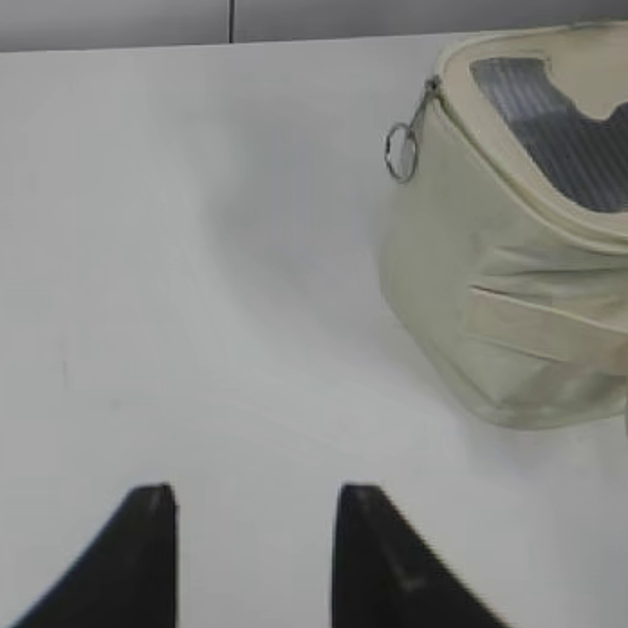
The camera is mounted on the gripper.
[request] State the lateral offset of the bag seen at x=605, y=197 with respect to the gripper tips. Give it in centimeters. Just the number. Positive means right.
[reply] 14.3
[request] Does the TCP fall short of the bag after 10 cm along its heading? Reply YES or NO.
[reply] YES
